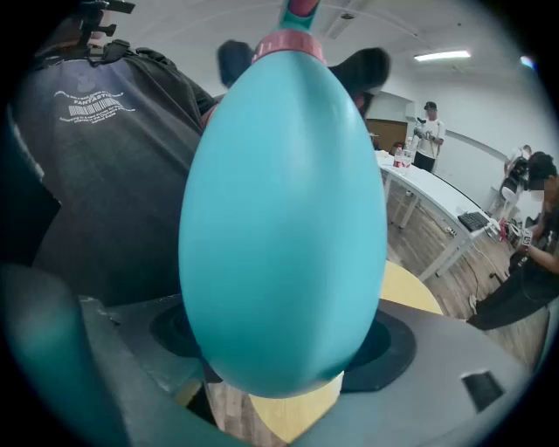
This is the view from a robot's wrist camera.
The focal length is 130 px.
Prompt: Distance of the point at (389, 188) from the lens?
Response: Approximately 111.8 cm.

